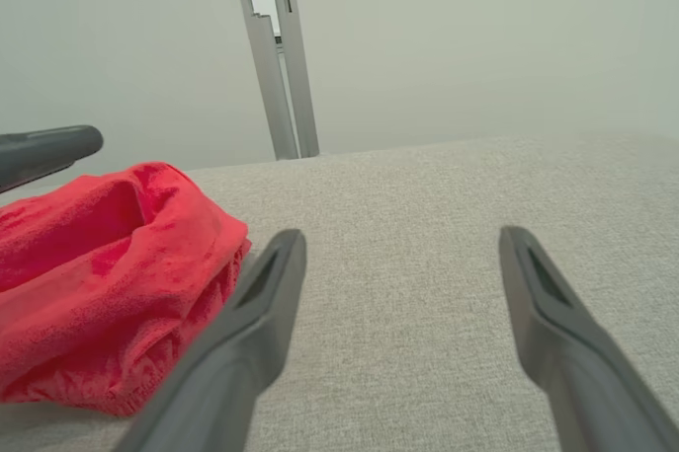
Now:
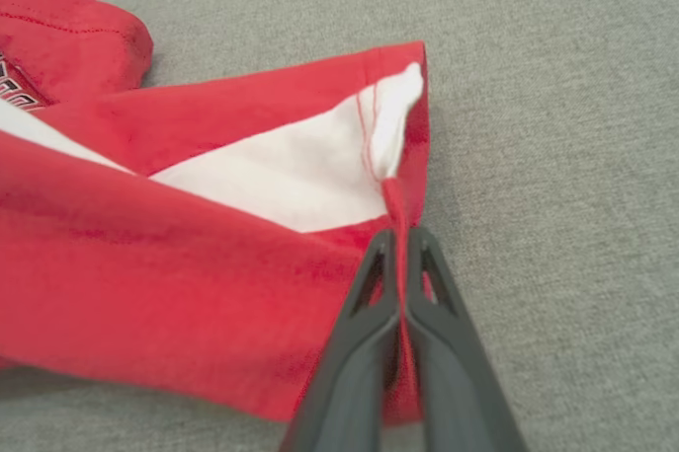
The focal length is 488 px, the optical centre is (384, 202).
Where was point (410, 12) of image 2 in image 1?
[371, 266]
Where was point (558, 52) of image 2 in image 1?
[459, 311]
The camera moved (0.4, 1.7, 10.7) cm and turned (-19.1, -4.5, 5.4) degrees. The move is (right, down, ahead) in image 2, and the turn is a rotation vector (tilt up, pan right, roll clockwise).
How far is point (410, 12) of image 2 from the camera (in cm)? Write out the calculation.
Match in image 1: (371, 266)
Lens distortion: small
Without the rotation = (371, 266) rotated by (19.1, 4.5, -5.4) degrees = (408, 101)
Shift in y = 101 − 12 = 89 px
Pixels from centre = 101 − 202 = -101 px
Depth = (focal length × move down − pixels from centre × move ahead) ÷ shift = (488 × 1.7 − (-101) × 10.7) ÷ 89 = (829.6 − (-1080.7)) ÷ 89 = 1910.3 ÷ 89 = 21.5 cm
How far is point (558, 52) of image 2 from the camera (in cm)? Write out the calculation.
Match in image 1: (459, 311)
Lens distortion: small
Without the rotation = (459, 311) rotated by (19.1, 4.5, -5.4) degrees = (500, 138)
Shift in y = 138 − 52 = 86 px
Pixels from centre = 138 − 202 = -64 px
Depth = (focal length × move down − pixels from centre × move ahead) ÷ shift = (488 × 1.7 − (-64) × 10.7) ÷ 86 = (829.6 − (-684.8)) ÷ 86 = 1514.4 ÷ 86 = 17.6 cm
